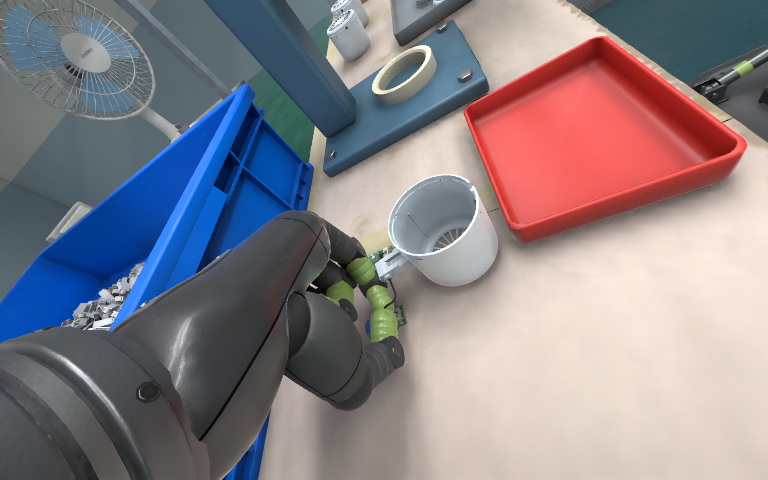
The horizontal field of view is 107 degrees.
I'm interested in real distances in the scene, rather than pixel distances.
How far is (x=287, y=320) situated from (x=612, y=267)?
0.502 ft

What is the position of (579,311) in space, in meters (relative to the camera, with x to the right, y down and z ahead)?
(0.096, 0.035, 0.139)

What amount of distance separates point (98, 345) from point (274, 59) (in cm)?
29.1

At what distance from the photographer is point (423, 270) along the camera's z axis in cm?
16.7

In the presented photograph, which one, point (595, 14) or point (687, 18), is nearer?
point (687, 18)

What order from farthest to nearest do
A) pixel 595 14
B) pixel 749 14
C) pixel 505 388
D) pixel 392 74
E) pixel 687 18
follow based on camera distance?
pixel 595 14 > pixel 687 18 > pixel 749 14 > pixel 392 74 > pixel 505 388

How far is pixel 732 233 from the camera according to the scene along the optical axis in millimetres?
124

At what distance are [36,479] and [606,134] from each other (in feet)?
0.81

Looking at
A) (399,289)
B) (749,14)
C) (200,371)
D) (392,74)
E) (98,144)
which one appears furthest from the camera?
(98,144)

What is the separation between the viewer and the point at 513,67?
25.6cm

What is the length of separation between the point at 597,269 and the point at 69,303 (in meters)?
0.81

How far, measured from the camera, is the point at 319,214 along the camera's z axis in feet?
1.00

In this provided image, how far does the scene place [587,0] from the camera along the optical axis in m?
1.28

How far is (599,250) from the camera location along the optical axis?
14.8cm

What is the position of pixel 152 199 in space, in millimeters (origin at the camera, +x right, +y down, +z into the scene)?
(-329, -58, 406)

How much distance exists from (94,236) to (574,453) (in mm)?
669

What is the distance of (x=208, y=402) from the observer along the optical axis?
61mm

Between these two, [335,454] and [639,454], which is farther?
[335,454]

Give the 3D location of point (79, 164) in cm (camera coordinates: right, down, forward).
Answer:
(-251.6, -62.4, 235.6)

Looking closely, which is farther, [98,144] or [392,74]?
[98,144]

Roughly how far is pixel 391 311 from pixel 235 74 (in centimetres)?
225.7

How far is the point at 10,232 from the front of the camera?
2.35 meters

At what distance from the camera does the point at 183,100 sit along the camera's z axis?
1.98 m
